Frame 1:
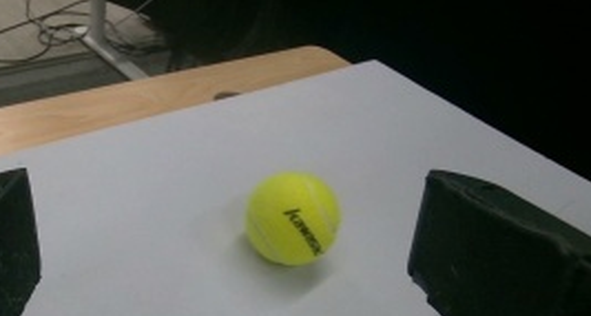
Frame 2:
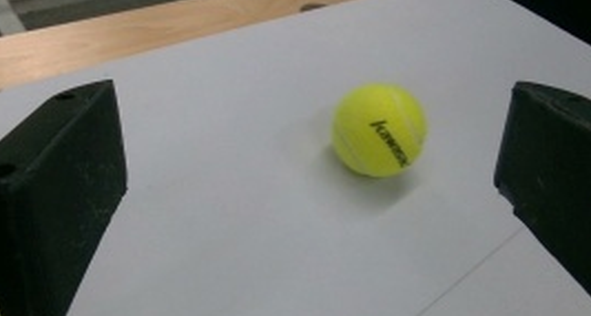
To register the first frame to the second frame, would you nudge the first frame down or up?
up
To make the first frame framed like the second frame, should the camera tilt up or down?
down
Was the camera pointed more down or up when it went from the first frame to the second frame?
down
